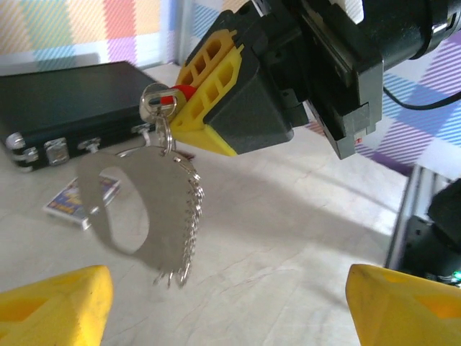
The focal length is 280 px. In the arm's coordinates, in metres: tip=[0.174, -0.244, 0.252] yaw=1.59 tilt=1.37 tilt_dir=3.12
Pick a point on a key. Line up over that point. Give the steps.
Key: pixel (180, 92)
Going straight down, the gripper lands: below the image
Error right in the image ≈ -0.029 m
Error up in the image ≈ 0.093 m
Image right, in the arm's axes = (cos(yaw), sin(yaw)) = (cos(1.59), sin(1.59)) = (-0.019, 1.000)
Image up, in the arm's axes = (-sin(yaw), cos(yaw)) = (-1.000, -0.019)
Move = error right · image right + error up · image up = -0.029 · (-0.019, 1.000) + 0.093 · (-1.000, -0.019) = (-0.092, -0.031) m
Target = tip + move = (0.174, -0.244) + (-0.092, -0.031) = (0.082, -0.275) m
Length of the move = √((-0.092)² + (-0.031)²) = 0.097 m
Lined up to begin with (within 0.02 m)? 0.097 ≥ 0.02, so no
